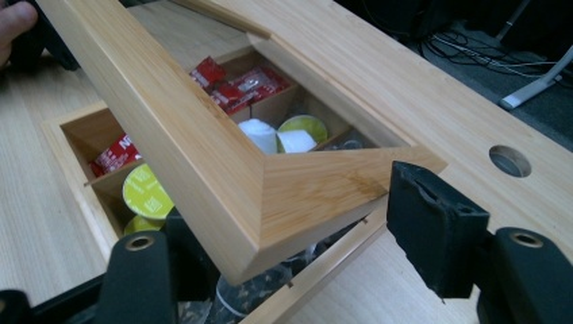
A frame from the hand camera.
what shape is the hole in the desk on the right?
round
So how far away from us is the capsules near <145, 193> in this picture? Answer in mm.
204 millimeters
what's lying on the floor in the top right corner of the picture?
some tangled cables
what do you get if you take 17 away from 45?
45 minus 17 is 28.
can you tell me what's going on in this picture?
a wooden box on a desk has its framed lid lifted at an angle, showing compartments with red sachets and yellow-green lidded items, with black gripper fingers in front.
